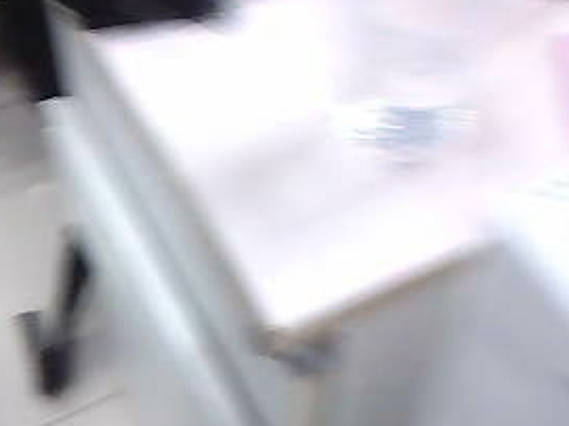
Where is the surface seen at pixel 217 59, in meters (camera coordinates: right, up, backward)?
(-0.043, 0.098, -0.605)

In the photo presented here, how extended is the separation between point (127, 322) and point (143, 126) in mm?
384

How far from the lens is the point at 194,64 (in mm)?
603

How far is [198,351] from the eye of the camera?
0.696m

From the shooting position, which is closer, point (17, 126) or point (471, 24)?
point (471, 24)

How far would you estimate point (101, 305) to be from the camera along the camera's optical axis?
1.380 meters

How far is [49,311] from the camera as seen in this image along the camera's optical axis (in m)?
1.373

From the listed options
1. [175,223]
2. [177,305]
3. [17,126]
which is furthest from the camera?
[17,126]

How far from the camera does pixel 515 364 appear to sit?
0.283m

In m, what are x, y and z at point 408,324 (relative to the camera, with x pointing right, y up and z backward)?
(0.069, -0.062, -0.538)

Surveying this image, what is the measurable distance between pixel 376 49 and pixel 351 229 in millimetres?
151

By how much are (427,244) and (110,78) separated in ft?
0.787

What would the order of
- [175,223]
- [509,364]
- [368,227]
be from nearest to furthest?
[509,364], [368,227], [175,223]

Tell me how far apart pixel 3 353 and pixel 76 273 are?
185 mm

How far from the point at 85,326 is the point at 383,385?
0.849 meters

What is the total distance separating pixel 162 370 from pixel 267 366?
249mm

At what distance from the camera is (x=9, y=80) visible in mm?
1683

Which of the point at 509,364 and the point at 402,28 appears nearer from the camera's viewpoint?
the point at 509,364

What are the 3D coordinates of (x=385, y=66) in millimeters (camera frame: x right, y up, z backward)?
(64, 93, -605)

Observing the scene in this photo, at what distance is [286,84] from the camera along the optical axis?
0.592 metres

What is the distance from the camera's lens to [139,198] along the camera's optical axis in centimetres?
70.7

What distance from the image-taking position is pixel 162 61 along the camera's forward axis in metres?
0.603

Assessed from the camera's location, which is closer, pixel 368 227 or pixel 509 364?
pixel 509 364
